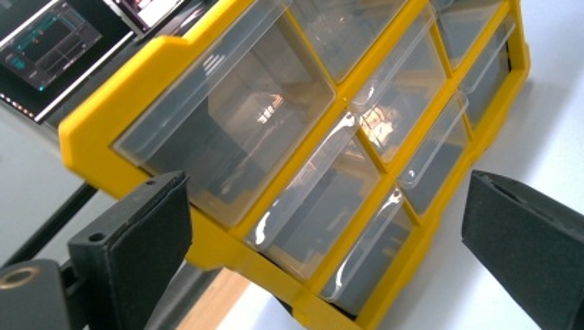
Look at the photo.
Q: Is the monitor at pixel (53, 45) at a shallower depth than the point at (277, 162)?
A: No.
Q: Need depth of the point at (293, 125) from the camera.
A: 20.6 cm.
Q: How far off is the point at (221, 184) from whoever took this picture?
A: 18.2 cm.
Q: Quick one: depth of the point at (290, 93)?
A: 20.0 cm.
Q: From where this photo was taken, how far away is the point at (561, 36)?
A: 40.4 cm.
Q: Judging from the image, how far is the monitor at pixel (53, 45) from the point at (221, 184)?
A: 156.4 cm.
